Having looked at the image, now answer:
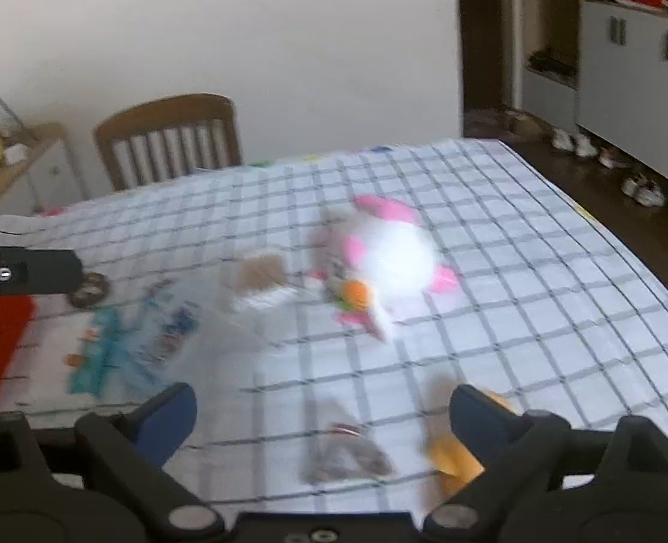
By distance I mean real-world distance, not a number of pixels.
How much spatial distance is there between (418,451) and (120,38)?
132.4 centimetres

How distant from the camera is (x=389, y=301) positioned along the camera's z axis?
1.166ft

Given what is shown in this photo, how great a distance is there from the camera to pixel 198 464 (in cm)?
28.1

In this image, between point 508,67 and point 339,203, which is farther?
point 508,67

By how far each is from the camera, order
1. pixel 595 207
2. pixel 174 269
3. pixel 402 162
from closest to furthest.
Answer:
pixel 174 269, pixel 402 162, pixel 595 207

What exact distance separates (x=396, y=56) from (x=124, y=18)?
0.834 m

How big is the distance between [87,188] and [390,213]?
1.314 m

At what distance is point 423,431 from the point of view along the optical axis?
28.7cm

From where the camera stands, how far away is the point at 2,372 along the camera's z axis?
365mm

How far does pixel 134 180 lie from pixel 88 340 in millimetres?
1077

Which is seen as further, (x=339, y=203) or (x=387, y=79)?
(x=387, y=79)

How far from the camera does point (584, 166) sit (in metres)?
2.264

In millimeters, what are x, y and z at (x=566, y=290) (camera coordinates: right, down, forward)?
(220, 16, 381)

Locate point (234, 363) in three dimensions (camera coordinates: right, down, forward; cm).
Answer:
(-8.2, 7.6, 35.8)

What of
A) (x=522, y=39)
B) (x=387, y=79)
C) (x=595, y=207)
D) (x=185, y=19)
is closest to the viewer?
(x=185, y=19)

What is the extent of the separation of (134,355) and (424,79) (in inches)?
50.46

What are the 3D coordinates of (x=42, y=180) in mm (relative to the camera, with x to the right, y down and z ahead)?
(-795, -256, 1013)

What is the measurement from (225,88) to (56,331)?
104.9 cm

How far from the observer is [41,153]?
3.350ft

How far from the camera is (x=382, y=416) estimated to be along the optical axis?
0.990 ft

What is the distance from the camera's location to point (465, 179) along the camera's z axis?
0.582m

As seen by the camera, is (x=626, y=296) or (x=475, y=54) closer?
(x=626, y=296)

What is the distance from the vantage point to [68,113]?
115.4 cm
